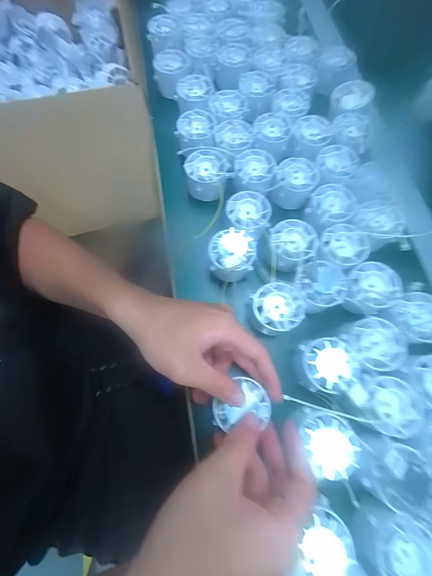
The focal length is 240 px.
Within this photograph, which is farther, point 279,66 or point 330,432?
point 279,66

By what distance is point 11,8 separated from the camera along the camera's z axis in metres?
0.474

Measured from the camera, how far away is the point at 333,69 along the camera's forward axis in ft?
1.099

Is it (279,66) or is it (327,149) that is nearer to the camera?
(327,149)

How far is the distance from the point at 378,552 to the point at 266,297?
0.217 m

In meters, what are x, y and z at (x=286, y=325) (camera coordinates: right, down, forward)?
(0.070, 0.037, 0.242)

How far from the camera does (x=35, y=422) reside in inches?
10.30

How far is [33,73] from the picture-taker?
0.494 m

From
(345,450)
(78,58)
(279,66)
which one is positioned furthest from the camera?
(78,58)

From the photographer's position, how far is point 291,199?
291 mm

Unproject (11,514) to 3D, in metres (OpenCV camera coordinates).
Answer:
(-0.185, 0.205, 0.220)

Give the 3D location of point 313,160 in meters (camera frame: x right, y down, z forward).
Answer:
(0.118, -0.155, 0.295)

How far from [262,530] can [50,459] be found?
23.3cm

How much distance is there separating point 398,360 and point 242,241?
18.5 cm

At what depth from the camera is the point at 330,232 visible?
265mm

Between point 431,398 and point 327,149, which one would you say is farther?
point 327,149

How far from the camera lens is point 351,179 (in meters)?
0.285

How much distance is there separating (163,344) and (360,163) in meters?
0.302

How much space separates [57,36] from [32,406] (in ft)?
2.163

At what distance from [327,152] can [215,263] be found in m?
0.199

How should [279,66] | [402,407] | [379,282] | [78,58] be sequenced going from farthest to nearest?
[78,58] > [279,66] > [379,282] > [402,407]

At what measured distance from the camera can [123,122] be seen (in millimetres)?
358

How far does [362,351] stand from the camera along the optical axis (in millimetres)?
231
